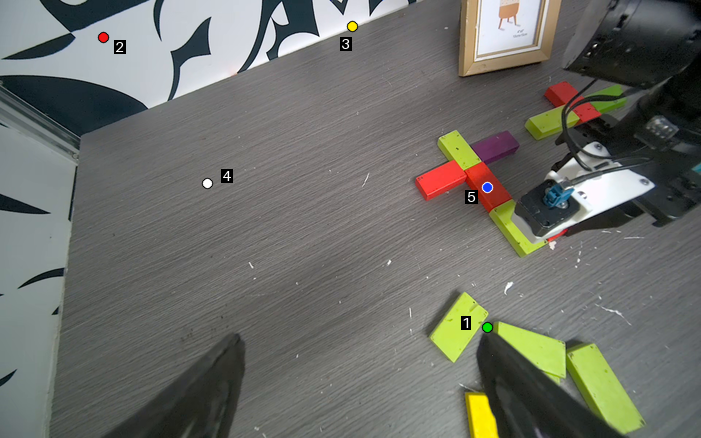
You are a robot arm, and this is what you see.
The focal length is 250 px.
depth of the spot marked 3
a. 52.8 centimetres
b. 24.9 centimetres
a. 52.8 centimetres
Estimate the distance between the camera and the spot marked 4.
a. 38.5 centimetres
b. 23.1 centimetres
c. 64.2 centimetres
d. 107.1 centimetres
a. 38.5 centimetres
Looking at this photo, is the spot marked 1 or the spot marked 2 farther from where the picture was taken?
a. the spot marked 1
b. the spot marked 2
b. the spot marked 2
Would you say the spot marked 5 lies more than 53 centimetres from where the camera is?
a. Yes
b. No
b. No
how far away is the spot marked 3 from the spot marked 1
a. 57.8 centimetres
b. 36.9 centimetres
a. 57.8 centimetres
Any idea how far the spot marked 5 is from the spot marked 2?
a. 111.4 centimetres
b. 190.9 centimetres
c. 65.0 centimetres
c. 65.0 centimetres
